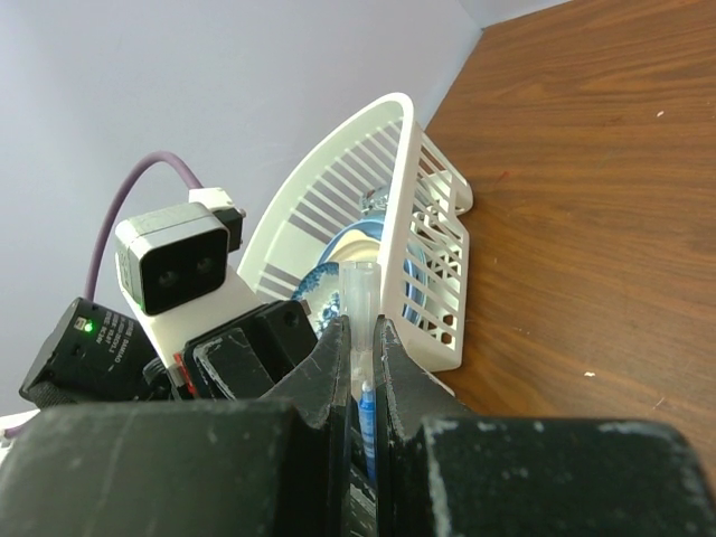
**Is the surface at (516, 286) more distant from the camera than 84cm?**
No

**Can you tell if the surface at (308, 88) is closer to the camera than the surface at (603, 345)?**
No

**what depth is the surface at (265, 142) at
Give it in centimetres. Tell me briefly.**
About 67.4cm.

